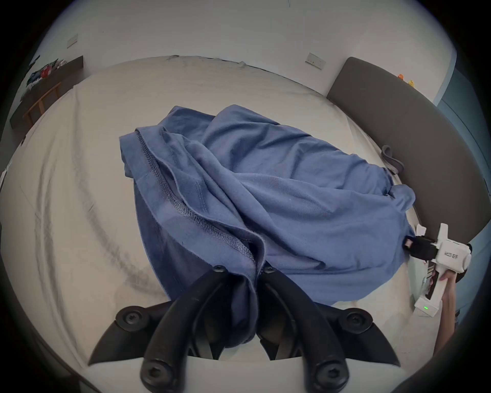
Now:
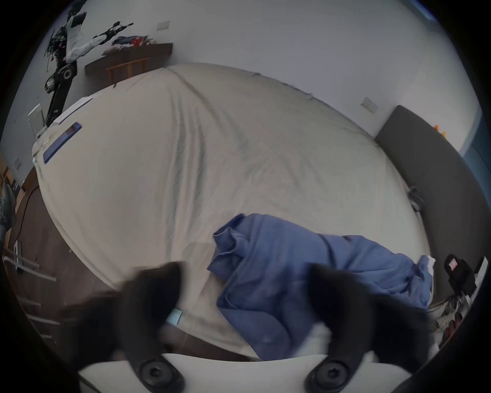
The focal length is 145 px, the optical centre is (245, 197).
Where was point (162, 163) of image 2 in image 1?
out of view
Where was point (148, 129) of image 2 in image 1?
out of view
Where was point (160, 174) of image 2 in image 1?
out of view
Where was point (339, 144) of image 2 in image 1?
[285, 118]
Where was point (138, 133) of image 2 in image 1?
out of view
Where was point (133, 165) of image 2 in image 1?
out of view
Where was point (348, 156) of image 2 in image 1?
hidden
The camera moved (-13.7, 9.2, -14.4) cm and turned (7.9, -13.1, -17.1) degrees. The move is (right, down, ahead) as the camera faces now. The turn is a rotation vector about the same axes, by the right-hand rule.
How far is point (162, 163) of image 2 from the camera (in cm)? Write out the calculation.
In image 1: out of view, so can't triangulate
Estimated depth ≈ 20.0 cm
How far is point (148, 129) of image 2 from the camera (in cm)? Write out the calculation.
In image 1: out of view, so can't triangulate
Estimated depth ≈ 23.8 cm
